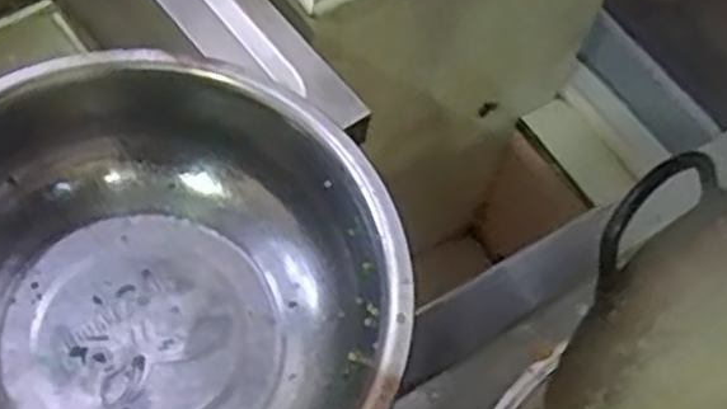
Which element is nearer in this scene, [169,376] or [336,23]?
[169,376]

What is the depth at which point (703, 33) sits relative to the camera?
1.667 meters

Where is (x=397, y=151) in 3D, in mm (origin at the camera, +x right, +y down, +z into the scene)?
(42, -68, 1196)

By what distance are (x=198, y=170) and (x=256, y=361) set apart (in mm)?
146

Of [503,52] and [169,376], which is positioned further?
[503,52]

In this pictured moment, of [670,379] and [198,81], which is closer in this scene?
[670,379]

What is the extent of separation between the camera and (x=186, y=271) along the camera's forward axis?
2.187 ft

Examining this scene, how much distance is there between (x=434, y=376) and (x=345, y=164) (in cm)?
18.4

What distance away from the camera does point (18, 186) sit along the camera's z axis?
2.076ft

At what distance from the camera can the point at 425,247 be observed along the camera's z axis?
4.859 ft

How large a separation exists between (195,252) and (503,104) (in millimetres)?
718

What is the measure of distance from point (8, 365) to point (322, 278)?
22.2 centimetres

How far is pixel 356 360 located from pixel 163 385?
137 mm

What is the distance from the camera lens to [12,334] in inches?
24.15

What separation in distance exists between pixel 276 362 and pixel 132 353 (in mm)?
101

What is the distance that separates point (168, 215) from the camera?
674 mm

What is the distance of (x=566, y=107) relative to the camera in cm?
140.2

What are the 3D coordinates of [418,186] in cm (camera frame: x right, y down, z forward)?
(7.6, -2.6, 131.2)

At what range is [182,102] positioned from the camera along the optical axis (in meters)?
0.640

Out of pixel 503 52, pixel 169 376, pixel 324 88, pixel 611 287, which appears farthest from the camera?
pixel 503 52

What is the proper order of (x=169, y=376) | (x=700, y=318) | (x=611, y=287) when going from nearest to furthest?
(x=611, y=287) → (x=700, y=318) → (x=169, y=376)

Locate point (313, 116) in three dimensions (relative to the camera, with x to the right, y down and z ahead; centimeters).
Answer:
(-3.5, -6.0, 62.3)

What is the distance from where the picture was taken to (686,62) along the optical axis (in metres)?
1.566
